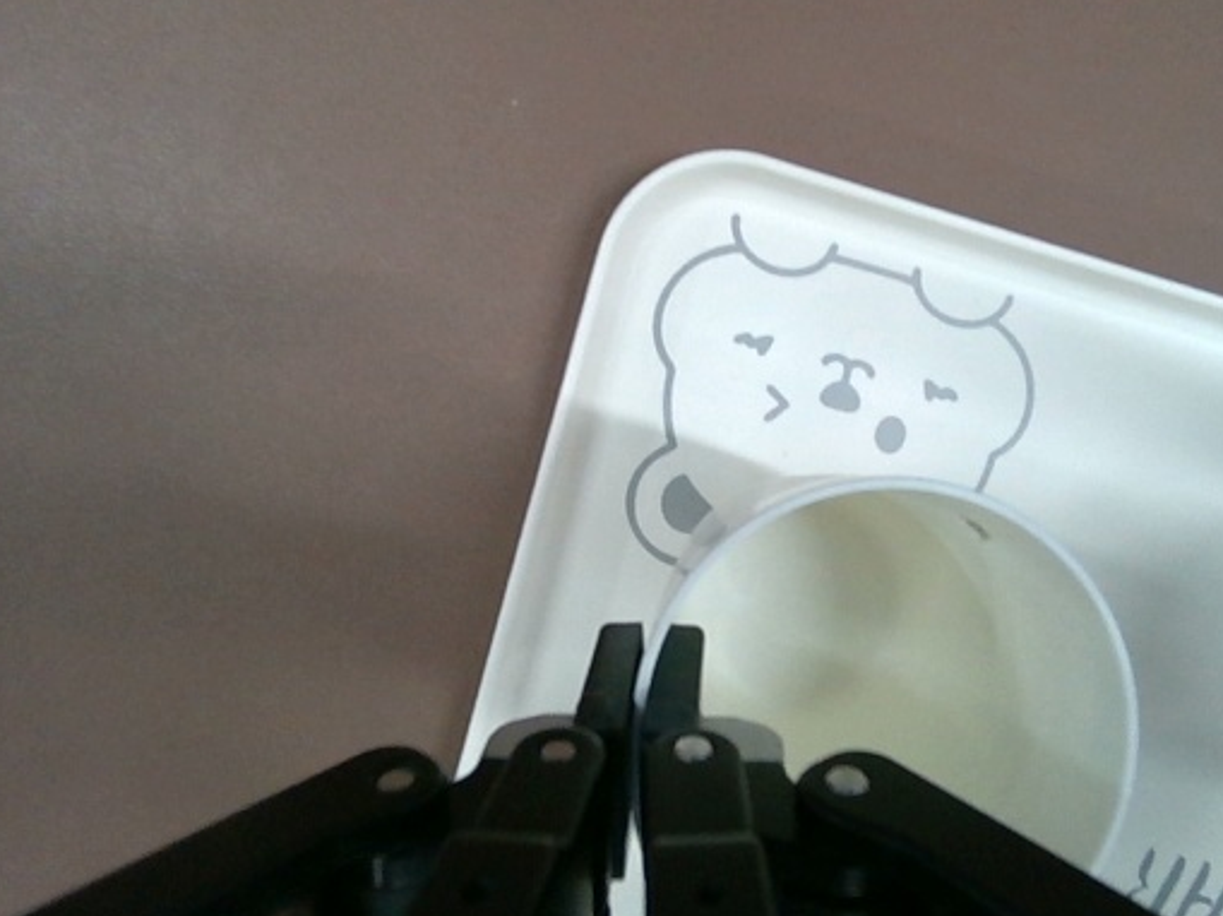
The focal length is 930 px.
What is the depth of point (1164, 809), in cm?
25.0
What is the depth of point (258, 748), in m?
0.223
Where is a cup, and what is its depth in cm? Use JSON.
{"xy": [904, 621], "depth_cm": 20.5}
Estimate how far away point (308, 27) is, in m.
0.229
